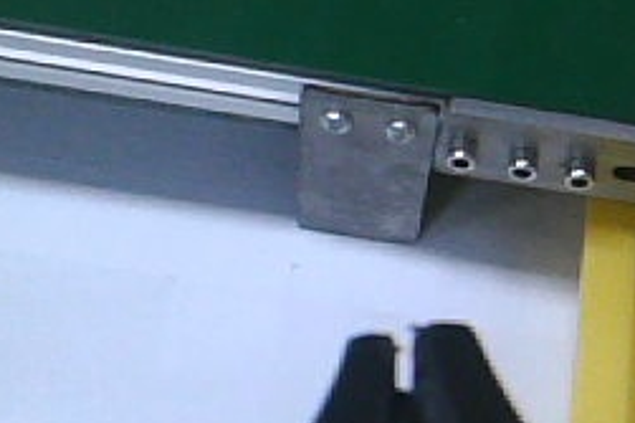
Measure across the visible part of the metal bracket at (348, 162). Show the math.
True span ~ 3.2 cm
Edge pixels: (303, 157), (428, 173)
Span in pixels = sqrt((428 - 303)**2 + (173 - 157)**2) = 126 px
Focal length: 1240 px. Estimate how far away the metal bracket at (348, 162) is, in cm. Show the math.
Depth = focal length * true span / span in pixels = 1240 * 3.2 / 126 = 31.5 cm
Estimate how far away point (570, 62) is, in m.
0.297
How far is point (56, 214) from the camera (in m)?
0.340
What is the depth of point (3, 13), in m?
0.289
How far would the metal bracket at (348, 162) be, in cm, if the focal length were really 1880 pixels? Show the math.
Depth = focal length * true span / span in pixels = 1880 * 3.2 / 126 = 47.7 cm
